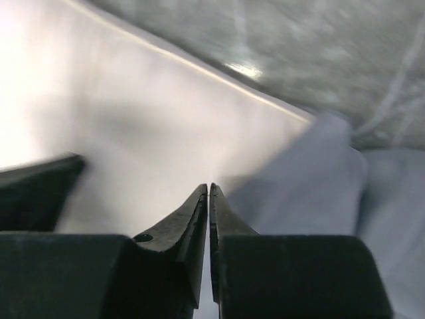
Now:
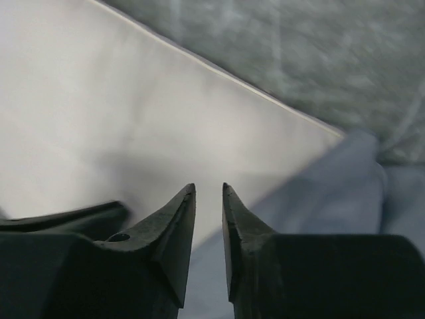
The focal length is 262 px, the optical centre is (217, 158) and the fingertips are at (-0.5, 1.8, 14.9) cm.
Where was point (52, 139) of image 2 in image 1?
out of view
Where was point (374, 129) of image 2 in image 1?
[350, 110]
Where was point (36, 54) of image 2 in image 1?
out of view
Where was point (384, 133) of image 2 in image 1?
[364, 114]
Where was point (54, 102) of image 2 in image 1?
out of view
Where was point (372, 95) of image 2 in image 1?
[350, 69]
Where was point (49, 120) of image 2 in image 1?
out of view
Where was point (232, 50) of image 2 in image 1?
[190, 25]
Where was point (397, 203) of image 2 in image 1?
[378, 192]
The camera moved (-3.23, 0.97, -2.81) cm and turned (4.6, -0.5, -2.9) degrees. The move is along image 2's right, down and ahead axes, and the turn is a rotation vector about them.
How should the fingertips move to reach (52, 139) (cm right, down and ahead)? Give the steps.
In image 1: out of view, so can't triangulate
Estimated depth: about 27.2 cm
Right of the camera: about -17.4 cm
Down from the camera: about -2.0 cm
From the fingertips = (right, down, depth) - fingertips = (-17.4, -2.0, 27.2) - (-0.5, 1.8, 14.9) = (-16.9, -3.8, 12.3) cm
If I closed now, would that point be between the fingertips? no
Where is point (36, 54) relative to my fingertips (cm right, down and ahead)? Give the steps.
In image 1: out of view, so can't triangulate
Estimated depth: about 26.1 cm
Right of the camera: about -18.3 cm
Down from the camera: about -10.4 cm
From the fingertips = (right, down, depth) - fingertips = (-18.3, -10.4, 26.1) - (-0.5, 1.8, 14.9) = (-17.8, -12.2, 11.2) cm
If I closed now, would that point be between the fingertips? no
